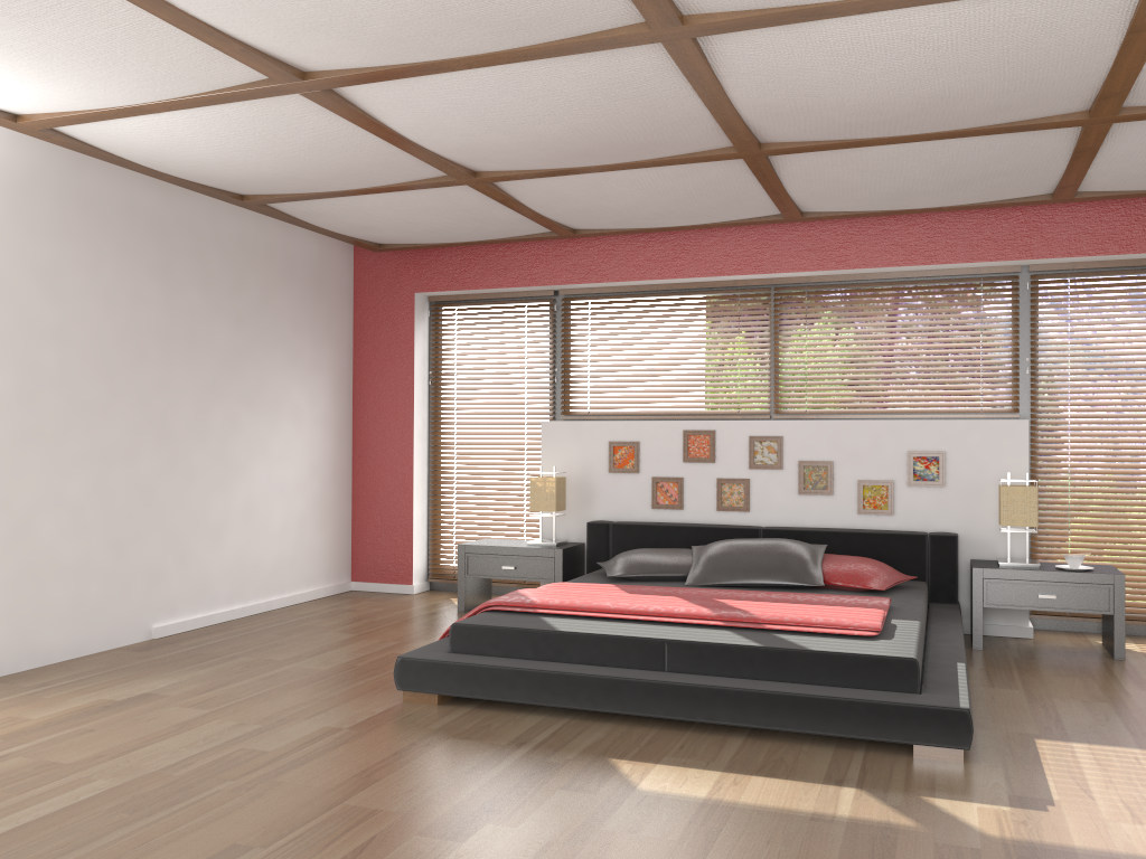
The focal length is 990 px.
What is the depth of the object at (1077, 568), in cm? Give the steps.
Endpoints: (1054, 566), (1094, 568)
Real size ~ 20.5 cm
Size in the image = sqrt((1094 - 1054)**2 + (568 - 566)**2) = 40 px
Distance from the camera = focal length * real size / size in the image = 990 * 20.5 / 40 = 507.4 cm
